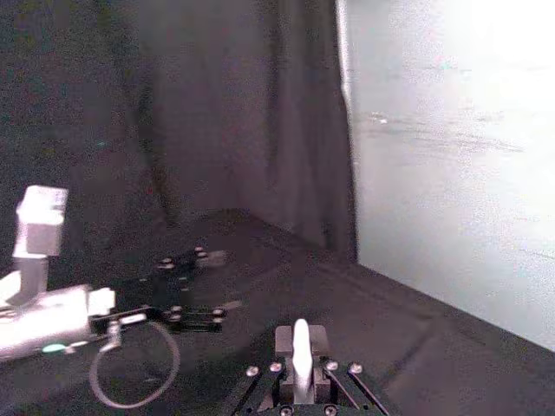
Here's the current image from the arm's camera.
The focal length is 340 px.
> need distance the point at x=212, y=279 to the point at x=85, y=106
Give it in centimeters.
42.2 cm
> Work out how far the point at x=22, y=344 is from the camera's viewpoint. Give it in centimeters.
30.9 cm
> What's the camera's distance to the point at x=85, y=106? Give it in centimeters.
66.2 cm
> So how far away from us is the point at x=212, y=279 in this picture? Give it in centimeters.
60.0 cm
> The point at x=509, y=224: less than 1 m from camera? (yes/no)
Yes
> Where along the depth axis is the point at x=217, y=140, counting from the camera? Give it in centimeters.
82.3 cm
